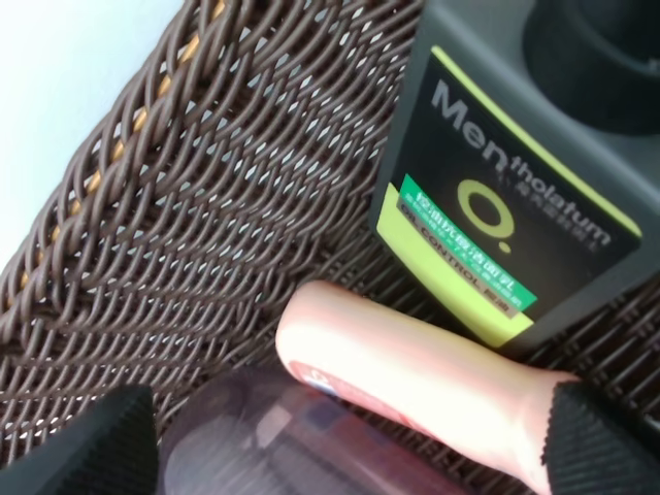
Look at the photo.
Which is further into the scene, the green bottle located at [516, 196] or the point at [414, 368]? Use a full sentence. Of the green bottle located at [516, 196] and the point at [414, 368], the more remote from the camera is the point at [414, 368].
Which is farther from the spot the photo was taken from, the point at [413, 58] or the point at [573, 89]? Use a full sentence. Between the point at [413, 58] and the point at [573, 89], the one lying at greater depth is the point at [413, 58].
Which of the point at [470, 236] and the point at [443, 349] is at the greater distance from the camera? Use a full sentence. Between the point at [470, 236] and the point at [443, 349], the more distant from the lens is the point at [443, 349].
